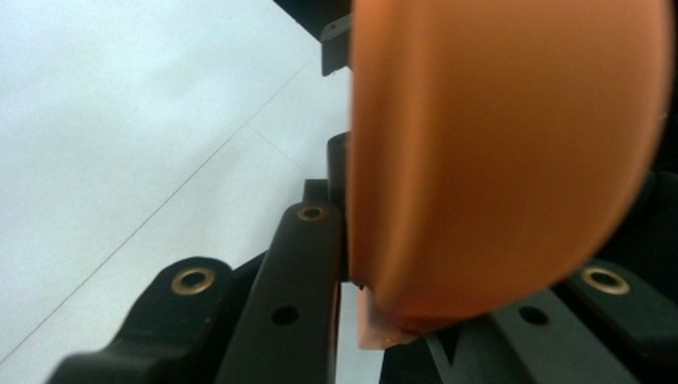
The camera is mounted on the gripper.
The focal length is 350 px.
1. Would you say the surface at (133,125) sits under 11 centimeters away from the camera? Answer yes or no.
No.
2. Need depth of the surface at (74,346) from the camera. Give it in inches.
6.5 inches.
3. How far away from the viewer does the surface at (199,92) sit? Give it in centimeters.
30.4 centimeters.
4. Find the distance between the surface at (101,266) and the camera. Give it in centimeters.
19.0 centimeters.
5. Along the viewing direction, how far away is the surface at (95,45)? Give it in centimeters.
26.4 centimeters.
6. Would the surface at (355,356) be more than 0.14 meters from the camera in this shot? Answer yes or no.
Yes.
